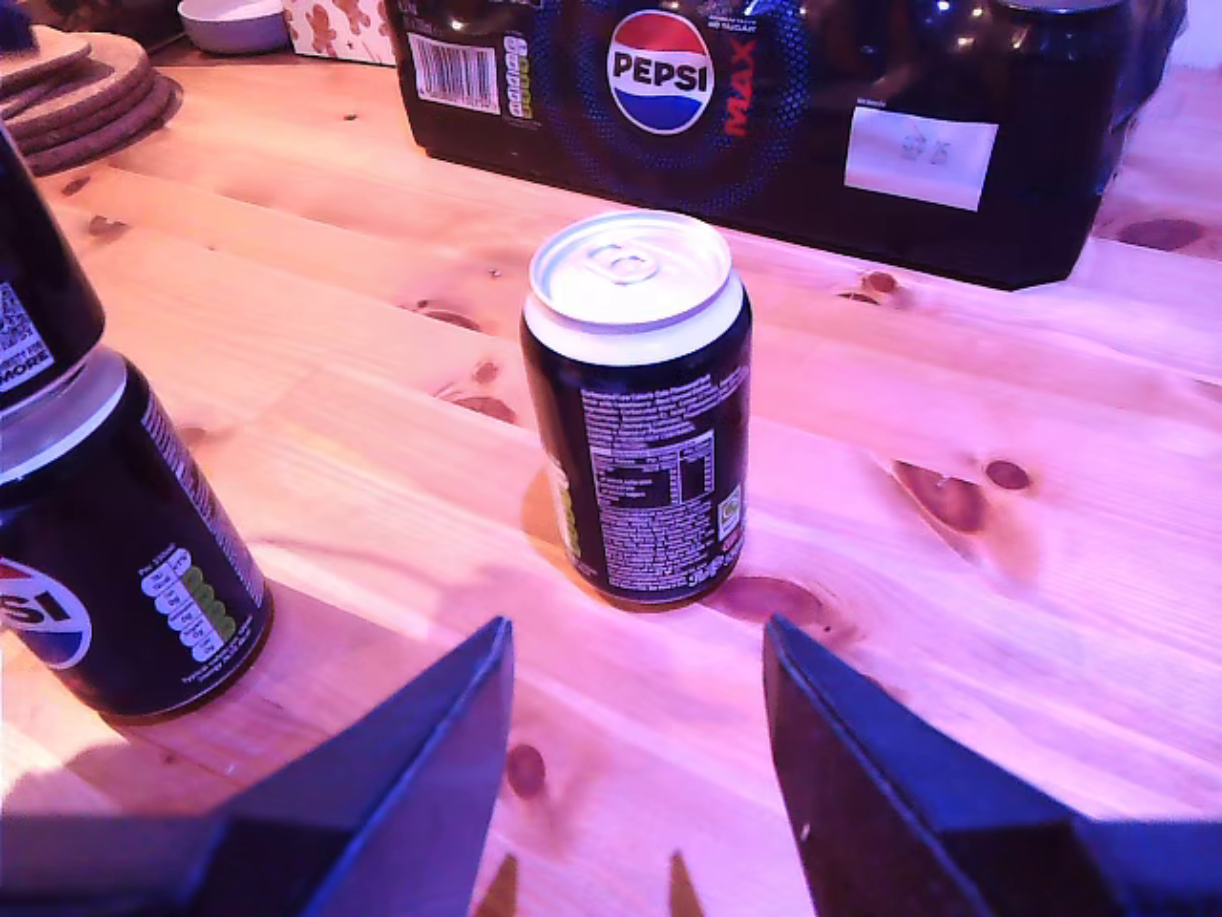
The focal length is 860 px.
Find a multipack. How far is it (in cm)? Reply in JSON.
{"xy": [802, 117], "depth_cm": 39.5}
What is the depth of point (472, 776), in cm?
10.7
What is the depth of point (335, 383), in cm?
38.9
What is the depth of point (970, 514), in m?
0.305
